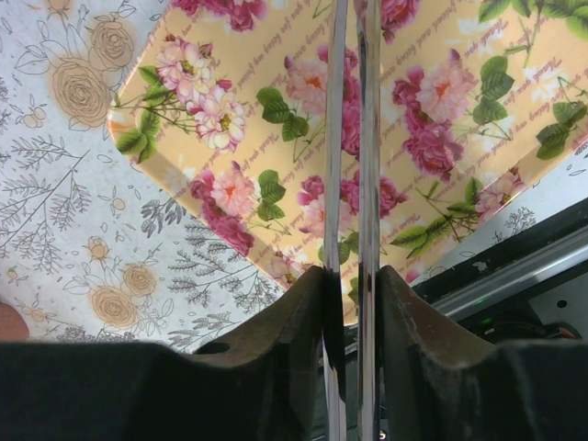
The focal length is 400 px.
Forward distance along the gripper's axis, fingertips to the rose-print tray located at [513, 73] (inches)? Just the number. -> 5
Horizontal alignment with the rose-print tray requires moving which way, left or right? -> right
